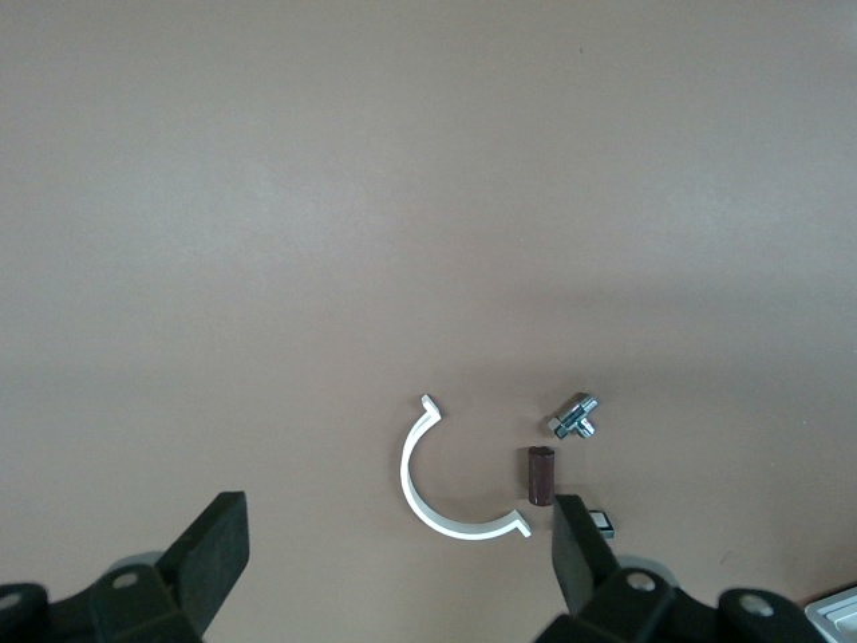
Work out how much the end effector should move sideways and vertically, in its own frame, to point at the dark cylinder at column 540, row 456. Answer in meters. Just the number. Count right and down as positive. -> (+0.130, +0.118)
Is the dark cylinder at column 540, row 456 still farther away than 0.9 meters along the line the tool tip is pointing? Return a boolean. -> false
